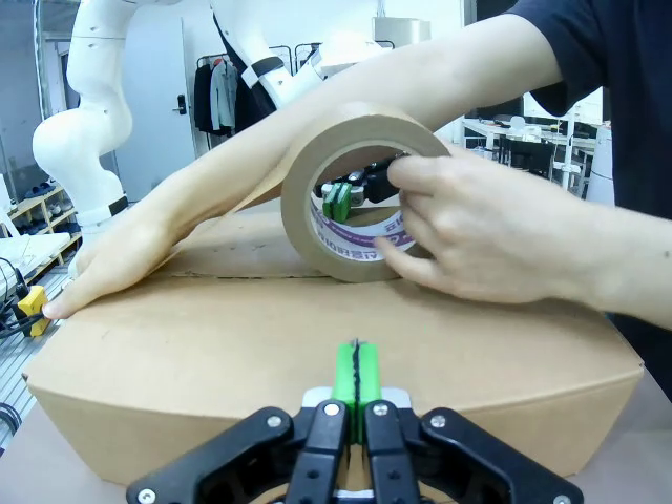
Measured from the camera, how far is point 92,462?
0.631 feet

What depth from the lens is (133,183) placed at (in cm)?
359.5

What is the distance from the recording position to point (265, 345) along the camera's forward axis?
0.199 meters

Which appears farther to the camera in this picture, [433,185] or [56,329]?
[56,329]

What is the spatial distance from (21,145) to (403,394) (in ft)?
12.274

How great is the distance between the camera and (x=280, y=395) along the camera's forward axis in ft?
0.536

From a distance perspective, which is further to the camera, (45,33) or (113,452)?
(45,33)

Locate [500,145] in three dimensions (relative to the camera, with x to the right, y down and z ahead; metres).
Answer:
(1.238, -0.825, 2.423)

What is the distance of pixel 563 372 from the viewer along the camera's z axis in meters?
0.152

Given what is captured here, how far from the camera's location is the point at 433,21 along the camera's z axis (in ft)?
10.608

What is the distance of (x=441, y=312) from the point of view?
0.215 m

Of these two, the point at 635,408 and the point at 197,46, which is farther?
the point at 197,46

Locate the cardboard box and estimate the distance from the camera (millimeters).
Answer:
(315, 348), 195 millimeters

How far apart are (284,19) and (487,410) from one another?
3990 mm

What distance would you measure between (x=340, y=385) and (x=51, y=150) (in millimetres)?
634

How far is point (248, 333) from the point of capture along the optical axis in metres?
0.208

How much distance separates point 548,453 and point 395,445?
0.134m

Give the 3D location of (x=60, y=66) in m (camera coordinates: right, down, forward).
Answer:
(-3.018, -2.225, 3.159)
